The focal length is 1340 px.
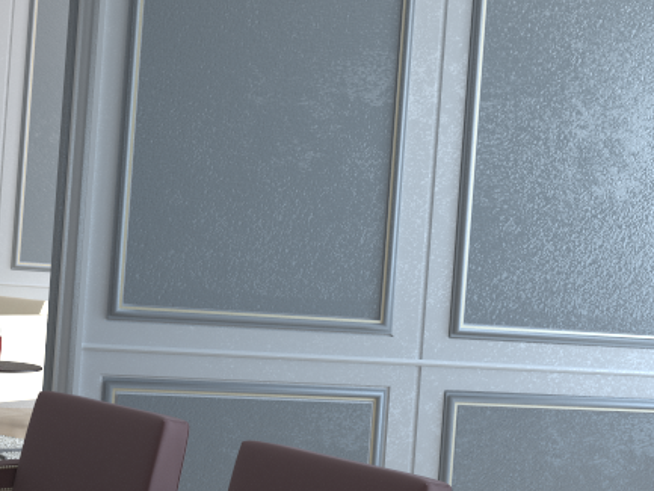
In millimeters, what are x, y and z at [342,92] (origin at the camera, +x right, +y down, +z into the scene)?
(44, -438, 3850)

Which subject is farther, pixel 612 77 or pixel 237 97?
pixel 612 77

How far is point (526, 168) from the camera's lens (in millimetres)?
4004

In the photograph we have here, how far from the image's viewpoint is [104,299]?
3.69 meters

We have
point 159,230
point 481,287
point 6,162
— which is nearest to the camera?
point 159,230

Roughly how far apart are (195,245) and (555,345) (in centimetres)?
114

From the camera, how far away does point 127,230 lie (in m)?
3.69

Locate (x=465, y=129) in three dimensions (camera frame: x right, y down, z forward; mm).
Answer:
(410, -343, 3944)

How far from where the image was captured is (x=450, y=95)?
3.94m

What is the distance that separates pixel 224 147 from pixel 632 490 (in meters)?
1.64

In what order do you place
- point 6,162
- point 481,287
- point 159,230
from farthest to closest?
point 6,162 > point 481,287 > point 159,230

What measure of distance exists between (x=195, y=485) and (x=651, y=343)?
146cm

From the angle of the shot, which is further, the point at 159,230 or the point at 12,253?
the point at 12,253

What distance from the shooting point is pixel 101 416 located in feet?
8.97

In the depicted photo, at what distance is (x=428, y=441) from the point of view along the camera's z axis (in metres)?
3.94

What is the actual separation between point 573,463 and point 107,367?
4.72ft

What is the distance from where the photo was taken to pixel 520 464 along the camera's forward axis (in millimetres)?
4014

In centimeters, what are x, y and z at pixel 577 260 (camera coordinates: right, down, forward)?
(76, 5, 405)

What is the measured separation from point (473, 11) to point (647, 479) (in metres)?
1.53

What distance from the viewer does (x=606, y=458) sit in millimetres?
4090

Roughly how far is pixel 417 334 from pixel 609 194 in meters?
0.74

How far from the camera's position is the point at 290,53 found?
12.5ft

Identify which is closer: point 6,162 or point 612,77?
point 612,77
